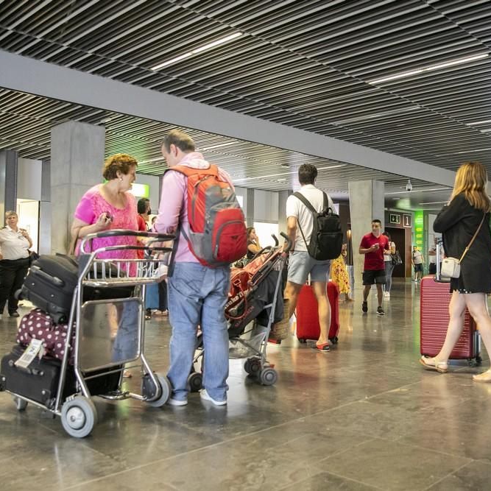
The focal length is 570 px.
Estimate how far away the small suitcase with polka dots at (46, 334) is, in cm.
292.2
